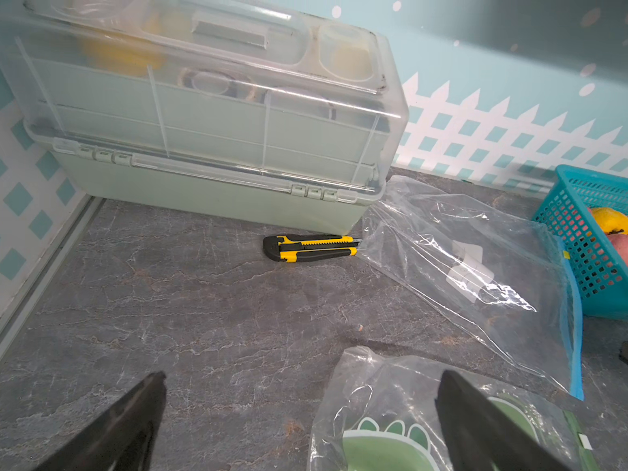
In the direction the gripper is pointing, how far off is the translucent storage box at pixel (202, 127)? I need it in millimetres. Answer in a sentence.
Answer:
The remaining forward travel before the fingers are even with the translucent storage box at pixel (202, 127) is 241 millimetres.
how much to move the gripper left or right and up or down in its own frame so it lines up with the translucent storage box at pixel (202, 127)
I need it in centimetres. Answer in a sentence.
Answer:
The in-plane displacement from the gripper axis to the translucent storage box at pixel (202, 127) amounts to 10.2 centimetres to the left and 5.4 centimetres up.
